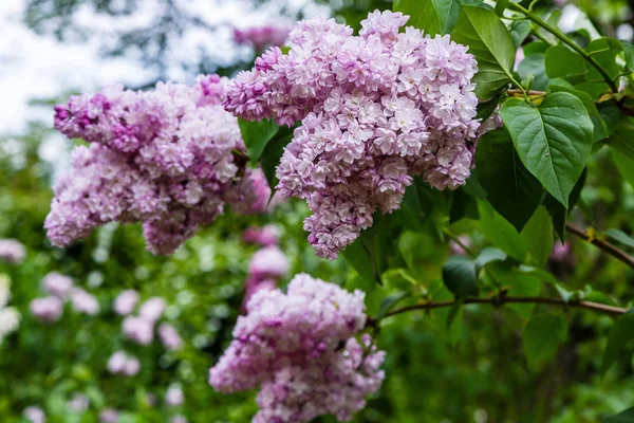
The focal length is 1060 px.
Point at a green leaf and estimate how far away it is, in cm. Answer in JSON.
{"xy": [552, 140], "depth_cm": 76.6}
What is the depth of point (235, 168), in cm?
100.8
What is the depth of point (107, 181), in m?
1.00
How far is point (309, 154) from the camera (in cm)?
75.3
